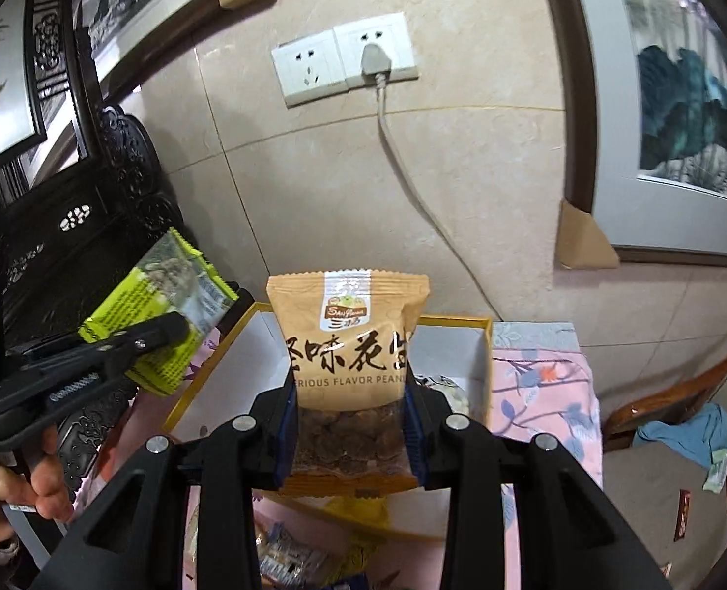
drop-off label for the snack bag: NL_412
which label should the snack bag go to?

NL_412

Can you tell how far the tan peanut bag located at (x=348, y=356) is from the camera?

10.4 centimeters

Compute the norm of the vector from the point located at (x=542, y=391) to the tan peanut bag located at (x=348, y=356).

36.5 centimeters

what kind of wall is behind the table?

a beige tiled wall

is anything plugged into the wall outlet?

yes, a grey plug with a cord

How far from the camera would you say the point located at (x=542, y=391) is?

34.5 centimeters

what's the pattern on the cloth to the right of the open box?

it has blue leaves and branches on a pink background.

Let me know the depth of the point at (x=359, y=326).

10.8 centimeters

